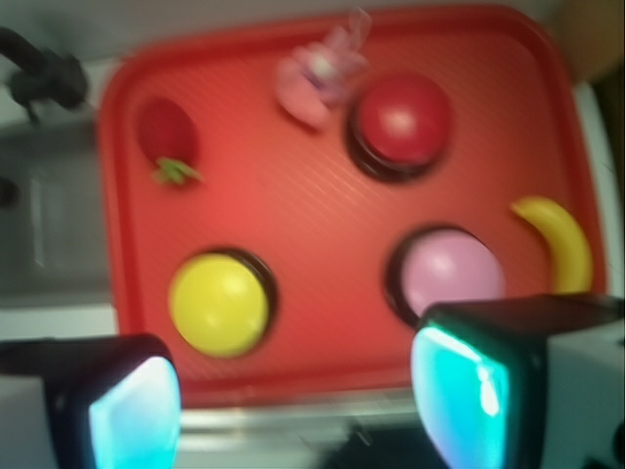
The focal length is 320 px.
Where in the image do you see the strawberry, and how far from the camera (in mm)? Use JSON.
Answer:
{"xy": [165, 136], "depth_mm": 240}

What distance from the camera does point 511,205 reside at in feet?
0.835

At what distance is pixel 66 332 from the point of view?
0.917ft

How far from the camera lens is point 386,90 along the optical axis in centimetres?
23.0

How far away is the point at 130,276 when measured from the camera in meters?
0.264

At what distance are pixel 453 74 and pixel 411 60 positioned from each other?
0.038 metres

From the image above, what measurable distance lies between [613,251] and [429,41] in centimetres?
24.8

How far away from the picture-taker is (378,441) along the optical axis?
0.763 feet

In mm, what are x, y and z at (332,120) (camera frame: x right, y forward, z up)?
(29, 266, 99)

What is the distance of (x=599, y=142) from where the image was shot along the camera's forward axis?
26.9 centimetres

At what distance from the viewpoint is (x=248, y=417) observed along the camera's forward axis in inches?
9.67

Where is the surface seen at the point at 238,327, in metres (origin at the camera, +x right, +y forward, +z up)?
(-0.042, 0.230, -0.063)

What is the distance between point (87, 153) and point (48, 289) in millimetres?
131

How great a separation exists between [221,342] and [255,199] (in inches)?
4.51

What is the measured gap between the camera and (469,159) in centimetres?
25.8
